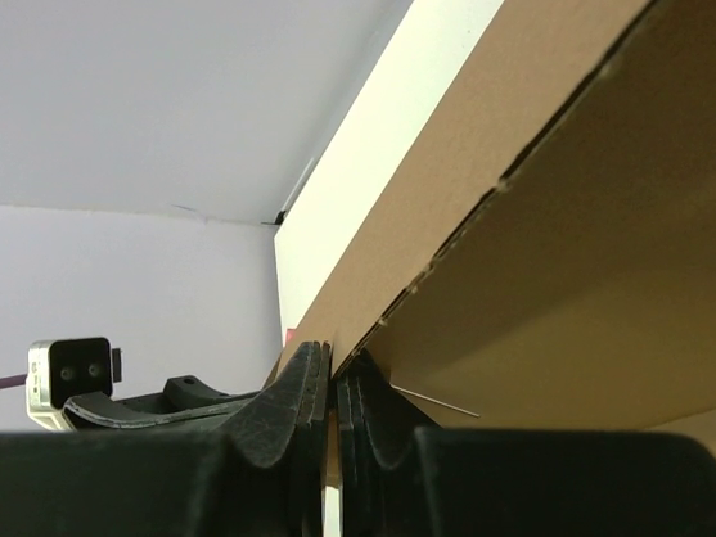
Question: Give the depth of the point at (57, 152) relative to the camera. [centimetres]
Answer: ~68.9 centimetres

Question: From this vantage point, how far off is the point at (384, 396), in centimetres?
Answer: ~10.0 centimetres

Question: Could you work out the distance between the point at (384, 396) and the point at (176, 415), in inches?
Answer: ~7.1 inches

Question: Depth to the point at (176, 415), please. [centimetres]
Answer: ~24.5 centimetres

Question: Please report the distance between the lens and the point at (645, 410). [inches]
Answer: ~8.7 inches

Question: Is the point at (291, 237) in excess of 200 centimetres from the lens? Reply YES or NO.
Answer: NO

